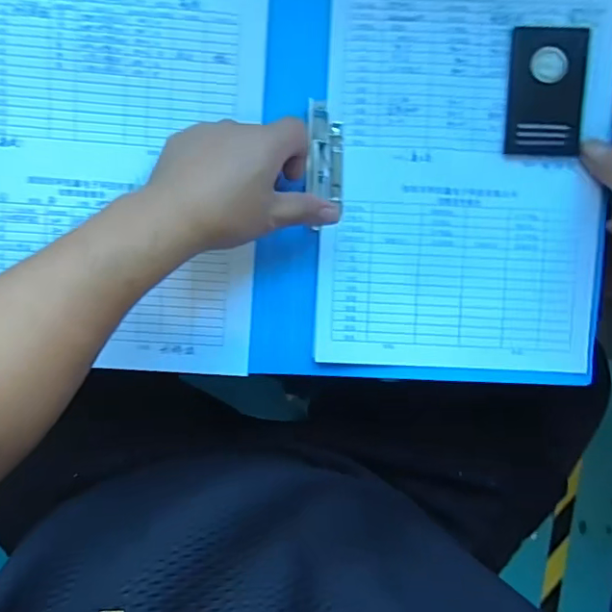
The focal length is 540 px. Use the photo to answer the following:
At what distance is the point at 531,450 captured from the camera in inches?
20.16

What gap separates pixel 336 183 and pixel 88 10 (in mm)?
214

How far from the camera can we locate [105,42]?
0.384 metres

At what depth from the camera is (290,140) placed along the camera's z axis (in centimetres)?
35.3

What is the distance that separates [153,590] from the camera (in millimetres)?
228

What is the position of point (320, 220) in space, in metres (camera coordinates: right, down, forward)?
(0.009, -0.059, 0.380)

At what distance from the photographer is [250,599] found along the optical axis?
25.6cm

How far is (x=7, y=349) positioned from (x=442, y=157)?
326 mm

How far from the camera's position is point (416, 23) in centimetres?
41.4

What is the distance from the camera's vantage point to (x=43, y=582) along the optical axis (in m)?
0.232

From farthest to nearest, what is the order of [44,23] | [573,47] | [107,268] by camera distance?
1. [573,47]
2. [44,23]
3. [107,268]

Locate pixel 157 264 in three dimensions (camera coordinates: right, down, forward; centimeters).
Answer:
(-8.8, -2.4, 31.2)

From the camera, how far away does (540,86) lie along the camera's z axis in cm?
41.5

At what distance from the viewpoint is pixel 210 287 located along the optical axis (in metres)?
0.405

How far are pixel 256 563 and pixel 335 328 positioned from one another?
0.599ft

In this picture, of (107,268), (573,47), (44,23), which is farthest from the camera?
(573,47)

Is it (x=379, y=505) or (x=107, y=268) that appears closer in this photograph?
(x=107, y=268)

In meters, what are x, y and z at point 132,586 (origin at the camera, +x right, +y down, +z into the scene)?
(-0.077, 0.123, 0.228)

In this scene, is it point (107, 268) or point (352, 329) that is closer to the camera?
point (107, 268)

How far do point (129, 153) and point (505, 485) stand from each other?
0.428 metres

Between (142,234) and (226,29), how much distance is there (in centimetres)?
18.9

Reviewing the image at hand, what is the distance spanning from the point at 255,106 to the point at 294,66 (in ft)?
0.139
